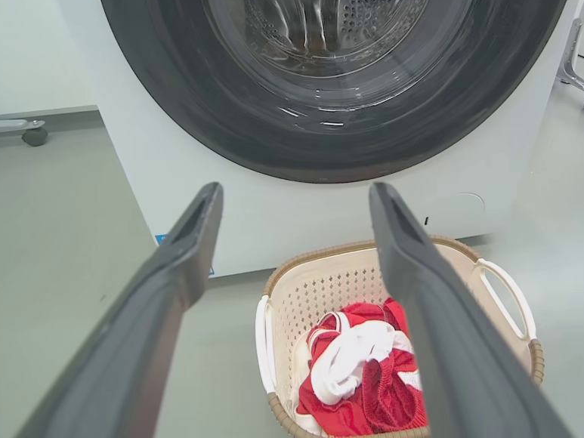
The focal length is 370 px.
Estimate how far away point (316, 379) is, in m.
0.434
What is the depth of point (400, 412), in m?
0.410
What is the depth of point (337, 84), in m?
0.484
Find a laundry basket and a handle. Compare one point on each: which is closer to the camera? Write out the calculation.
Laundry basket: pixel (325, 280), depth ≈ 52.4 cm
Handle: pixel (483, 266), depth ≈ 47.4 cm
Comparison: 47.4 < 52.4
Closer to the camera: handle
